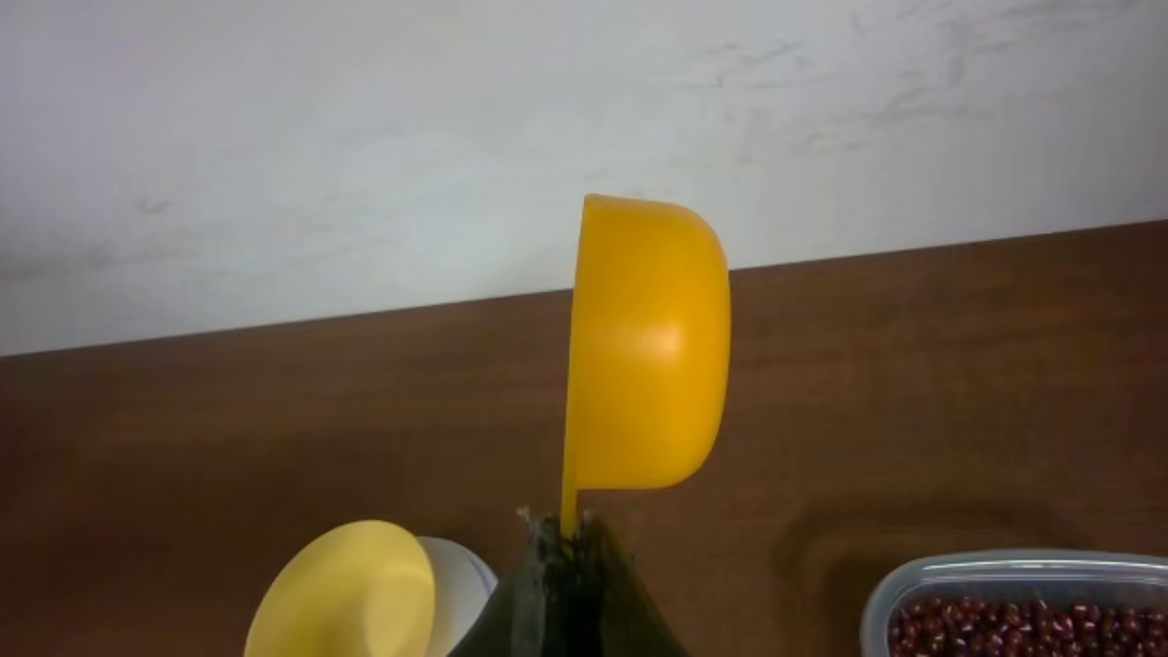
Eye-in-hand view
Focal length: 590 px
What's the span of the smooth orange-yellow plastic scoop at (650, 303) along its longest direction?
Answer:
About 5 cm, I think.
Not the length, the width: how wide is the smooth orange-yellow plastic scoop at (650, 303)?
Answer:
I'd estimate 3 cm.
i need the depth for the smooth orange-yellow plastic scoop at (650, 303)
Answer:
Around 10 cm.
